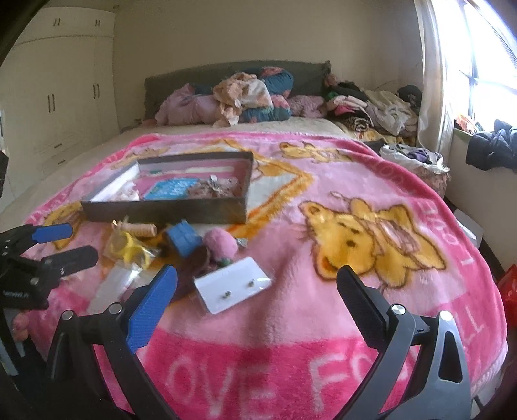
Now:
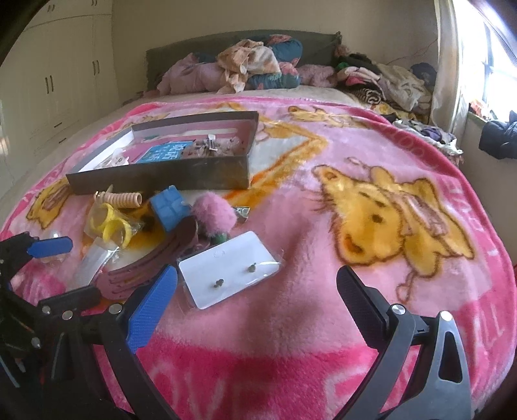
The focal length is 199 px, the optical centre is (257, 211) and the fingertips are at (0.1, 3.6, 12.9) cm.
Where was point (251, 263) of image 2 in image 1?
[250, 279]
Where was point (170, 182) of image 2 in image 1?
[181, 217]
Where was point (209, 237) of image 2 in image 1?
[217, 262]
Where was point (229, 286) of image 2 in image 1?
[234, 297]
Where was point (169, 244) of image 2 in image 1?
[185, 267]
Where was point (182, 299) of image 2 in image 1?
[198, 308]
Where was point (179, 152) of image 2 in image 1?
[185, 190]
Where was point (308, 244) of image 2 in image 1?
[293, 265]
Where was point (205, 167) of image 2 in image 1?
[210, 206]
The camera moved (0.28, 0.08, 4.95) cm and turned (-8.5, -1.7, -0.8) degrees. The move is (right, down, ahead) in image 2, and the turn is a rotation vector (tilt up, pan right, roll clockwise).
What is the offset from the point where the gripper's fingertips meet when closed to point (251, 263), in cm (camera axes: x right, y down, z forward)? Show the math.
Same point in image 1: (250, 279)
Lens distortion: too large to triangulate
Estimated depth ≈ 13.2 cm
Right of the camera = (x - centre x) × depth / focal length = (251 - 257) × 13.2 / 199 = -0.4 cm
Down from the camera = (y - centre y) × depth / focal length = (263 - 211) × 13.2 / 199 = 3.4 cm
Offset = (right, down, depth) - fingertips = (-0.4, 3.4, 13.2) - (0.1, 3.6, 12.9) = (-0.5, -0.2, 0.3) cm
Between the fingers? yes
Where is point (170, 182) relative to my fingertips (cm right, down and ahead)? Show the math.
Same point in image 1: (181, 217)
Lens distortion: too large to triangulate
Estimated depth ≈ 20.9 cm
Right of the camera ≈ -9.9 cm
Down from the camera ≈ -3.3 cm
Offset = (right, down, depth) - fingertips = (-9.9, -3.3, 20.9) - (0.1, 3.6, 12.9) = (-10.0, -6.9, 8.0) cm
Between the fingers? no
